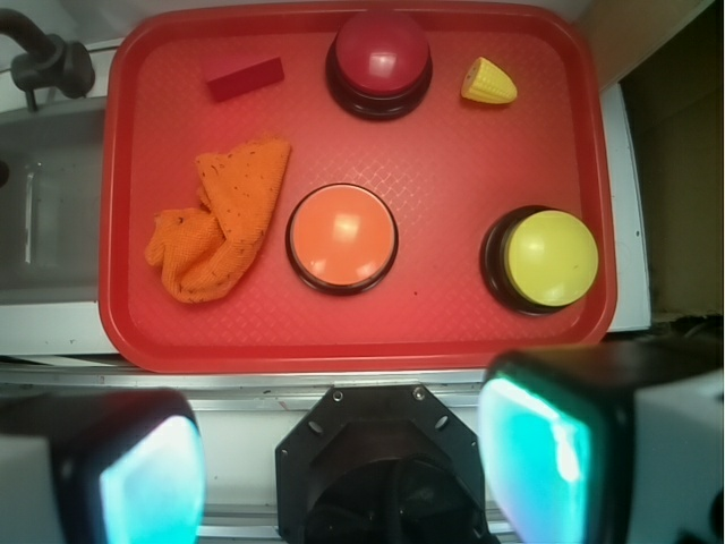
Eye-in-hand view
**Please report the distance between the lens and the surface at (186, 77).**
Around 12.0 in.

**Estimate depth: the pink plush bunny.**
Not visible.

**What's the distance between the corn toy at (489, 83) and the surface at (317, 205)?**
Around 6.7 in.

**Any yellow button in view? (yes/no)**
Yes.

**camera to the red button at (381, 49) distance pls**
Around 10.8 in.

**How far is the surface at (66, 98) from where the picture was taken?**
Around 11.9 in.

